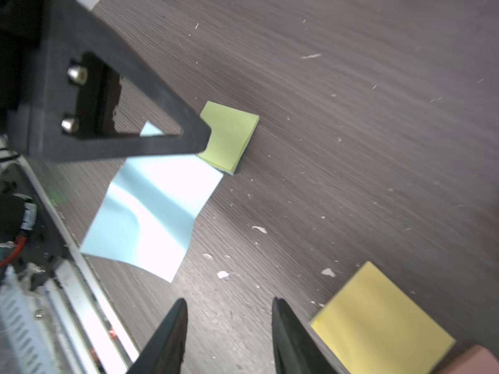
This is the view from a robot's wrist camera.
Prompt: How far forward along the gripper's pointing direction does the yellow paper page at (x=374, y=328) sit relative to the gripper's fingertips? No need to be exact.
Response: 5cm.

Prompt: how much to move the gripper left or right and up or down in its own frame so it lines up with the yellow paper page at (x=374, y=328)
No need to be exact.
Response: Right by 12cm, down by 9cm.

